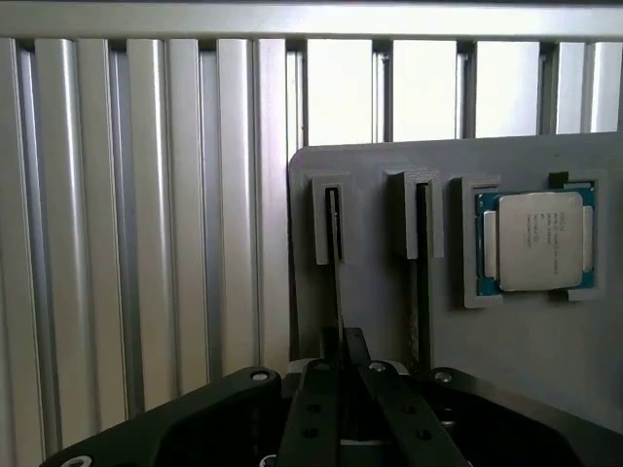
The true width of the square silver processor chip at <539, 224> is 3.7 cm.
